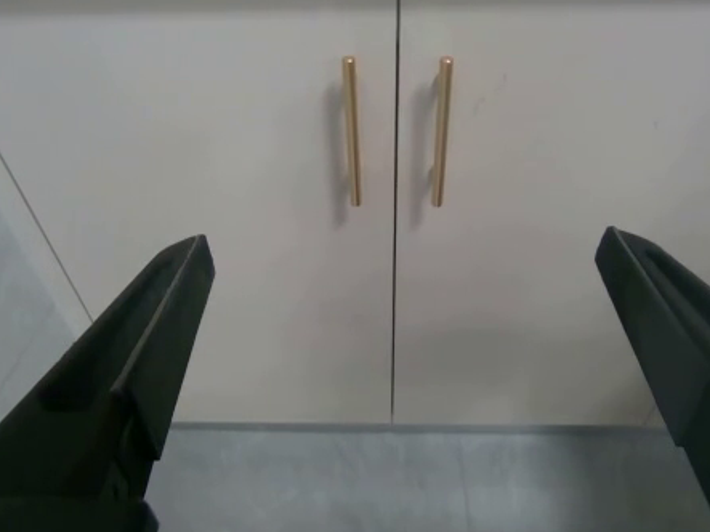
Question: please estimate depth for the point at (523,435)
Answer: I'd say 35.3 inches.

Question: How far is the point at (470,462) to the point at (430,481)?
Answer: I get 3.0 inches.

Question: Give me the range from the camera to the point at (430,481).
Answer: Looks like 33.6 inches.

Question: Depth-wise, the point at (470,462) or the point at (669,109): which comes first?
Answer: Should be the point at (669,109).

Question: Of the two, the point at (98,180) and the point at (234,281), which is closest to the camera?
Answer: The point at (98,180), it seems.

Question: What's the depth to the point at (555,335)?
Answer: 26.3 inches.

Question: What's the 3D distance the point at (555,335) to the point at (98,180)?
Answer: It comes to 22.3 inches.

